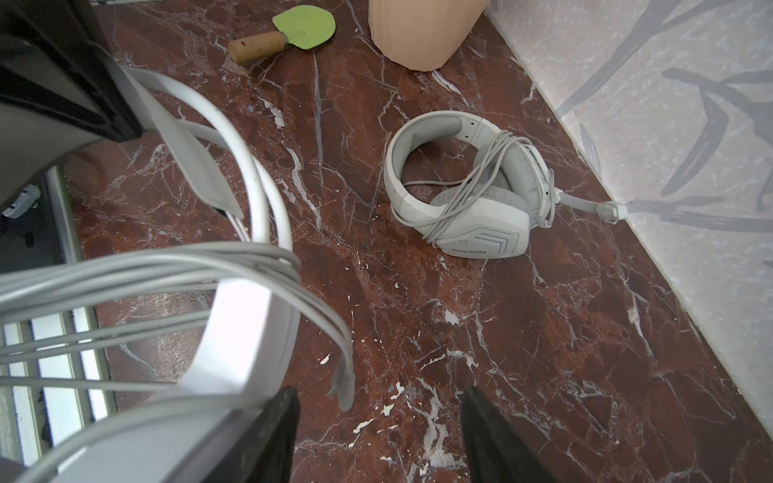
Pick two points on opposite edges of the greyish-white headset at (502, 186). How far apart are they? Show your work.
Real span ≈ 15.7 cm
Edge pixels: (455, 255), (531, 144)
Apparent span = √((531 - 455)² + (255 - 144)²) = 135 px
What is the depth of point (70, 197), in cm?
28.8
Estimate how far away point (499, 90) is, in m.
0.487
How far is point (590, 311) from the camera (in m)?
0.388
